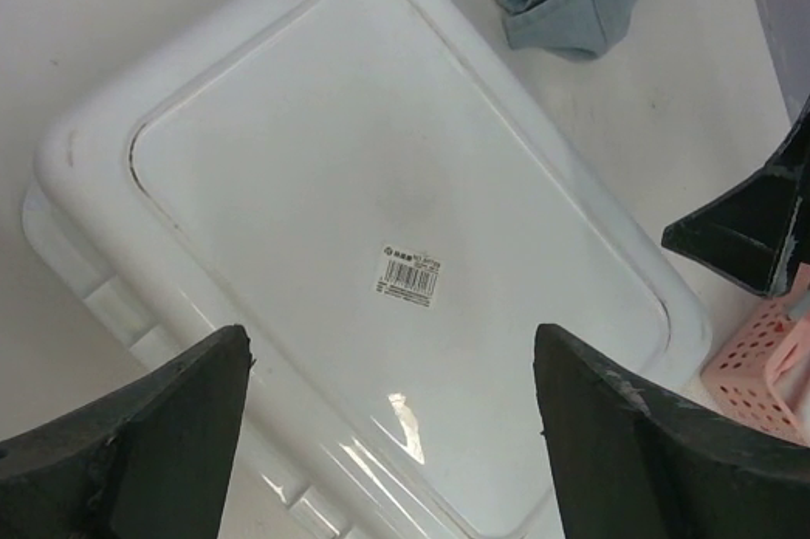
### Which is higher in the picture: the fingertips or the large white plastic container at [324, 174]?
the large white plastic container at [324, 174]

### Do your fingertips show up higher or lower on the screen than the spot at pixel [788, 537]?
higher

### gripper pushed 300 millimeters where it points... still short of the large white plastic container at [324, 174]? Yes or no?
no

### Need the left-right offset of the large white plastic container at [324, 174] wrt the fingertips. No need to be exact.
left 37 millimeters

